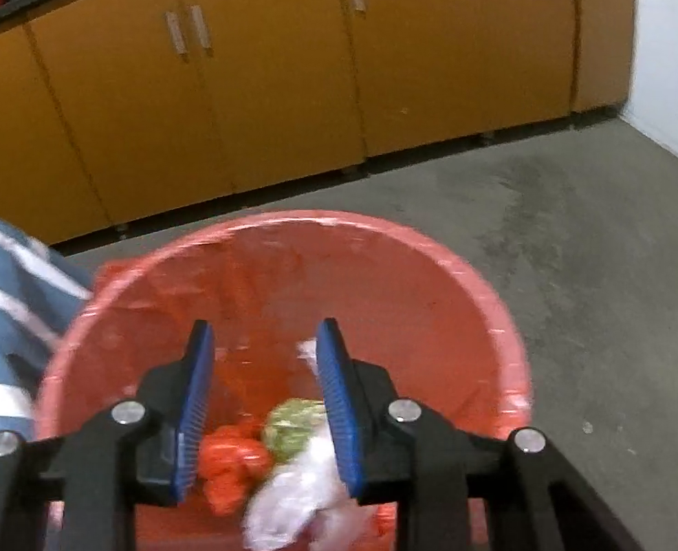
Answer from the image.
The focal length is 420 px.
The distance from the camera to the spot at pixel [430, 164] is 1233mm.
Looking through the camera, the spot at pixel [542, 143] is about 1259mm away.
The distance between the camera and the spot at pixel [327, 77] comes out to 973mm.
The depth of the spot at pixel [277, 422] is 331mm.
